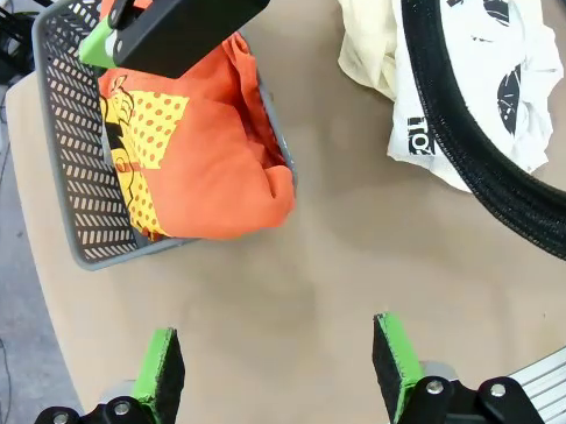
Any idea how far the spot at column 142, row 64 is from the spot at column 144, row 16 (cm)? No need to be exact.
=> 2 centimetres
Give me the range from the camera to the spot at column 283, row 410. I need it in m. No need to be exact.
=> 0.46 metres
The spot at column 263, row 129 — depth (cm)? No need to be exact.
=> 36 centimetres
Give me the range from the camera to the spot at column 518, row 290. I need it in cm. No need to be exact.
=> 43 centimetres
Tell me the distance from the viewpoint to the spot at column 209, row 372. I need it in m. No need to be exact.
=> 0.47 metres
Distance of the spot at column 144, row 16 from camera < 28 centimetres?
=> Yes
